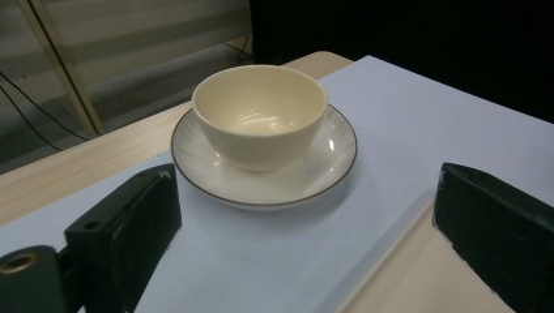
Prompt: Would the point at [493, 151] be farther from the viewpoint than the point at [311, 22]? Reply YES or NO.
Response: NO

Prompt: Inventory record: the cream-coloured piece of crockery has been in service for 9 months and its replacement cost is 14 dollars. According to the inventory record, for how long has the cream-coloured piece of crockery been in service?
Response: The cream-coloured piece of crockery has been in service for 9 months.

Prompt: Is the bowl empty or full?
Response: It is empty.

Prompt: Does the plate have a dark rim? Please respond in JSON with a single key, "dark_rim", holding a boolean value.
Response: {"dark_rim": true}

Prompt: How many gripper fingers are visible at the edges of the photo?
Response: Two gripper fingers are visible.

